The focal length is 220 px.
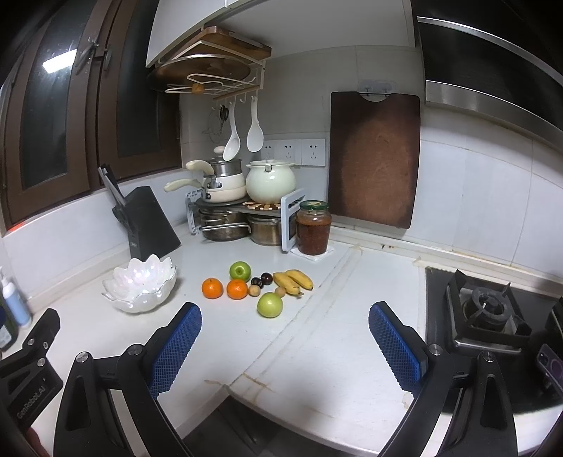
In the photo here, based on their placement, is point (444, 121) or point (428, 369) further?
point (444, 121)

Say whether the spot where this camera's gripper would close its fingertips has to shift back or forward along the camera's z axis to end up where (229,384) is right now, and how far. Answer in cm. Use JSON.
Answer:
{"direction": "forward", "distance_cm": 12.9}

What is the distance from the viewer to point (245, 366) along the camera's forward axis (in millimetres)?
291

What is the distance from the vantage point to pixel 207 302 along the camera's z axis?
0.432 meters

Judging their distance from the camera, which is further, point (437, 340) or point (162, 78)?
point (162, 78)

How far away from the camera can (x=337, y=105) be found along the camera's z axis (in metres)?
0.531

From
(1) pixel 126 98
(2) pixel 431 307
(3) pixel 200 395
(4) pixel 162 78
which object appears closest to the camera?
(3) pixel 200 395

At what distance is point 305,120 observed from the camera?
0.621 meters

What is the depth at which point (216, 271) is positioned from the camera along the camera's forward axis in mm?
548

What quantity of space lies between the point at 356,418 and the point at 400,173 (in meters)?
0.564

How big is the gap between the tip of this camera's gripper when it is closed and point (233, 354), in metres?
0.249

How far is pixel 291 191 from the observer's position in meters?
0.644

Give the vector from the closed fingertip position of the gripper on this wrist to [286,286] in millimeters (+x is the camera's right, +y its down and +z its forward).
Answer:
(3, 59, 324)

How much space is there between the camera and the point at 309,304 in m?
0.430

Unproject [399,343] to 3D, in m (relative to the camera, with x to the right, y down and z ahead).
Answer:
(0.047, 0.042, 0.072)

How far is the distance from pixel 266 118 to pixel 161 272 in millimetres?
609

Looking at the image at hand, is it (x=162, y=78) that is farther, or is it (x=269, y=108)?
(x=269, y=108)

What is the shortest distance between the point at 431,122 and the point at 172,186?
750 mm

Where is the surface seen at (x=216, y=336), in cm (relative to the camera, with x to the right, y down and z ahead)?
(-12.1, 16.9, 34.7)

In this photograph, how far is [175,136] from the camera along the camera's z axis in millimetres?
714

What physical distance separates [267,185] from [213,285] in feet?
1.066

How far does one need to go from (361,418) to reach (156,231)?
2.219 feet

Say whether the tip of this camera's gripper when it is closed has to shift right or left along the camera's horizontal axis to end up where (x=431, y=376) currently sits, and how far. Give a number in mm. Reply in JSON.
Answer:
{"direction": "right", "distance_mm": 49}

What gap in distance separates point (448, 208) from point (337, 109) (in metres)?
0.429

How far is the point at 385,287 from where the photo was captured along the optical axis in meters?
0.468

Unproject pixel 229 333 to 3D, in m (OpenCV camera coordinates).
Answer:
(-0.099, 0.164, 0.356)

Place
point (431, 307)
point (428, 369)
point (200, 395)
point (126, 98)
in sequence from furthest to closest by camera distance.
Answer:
point (126, 98), point (431, 307), point (200, 395), point (428, 369)
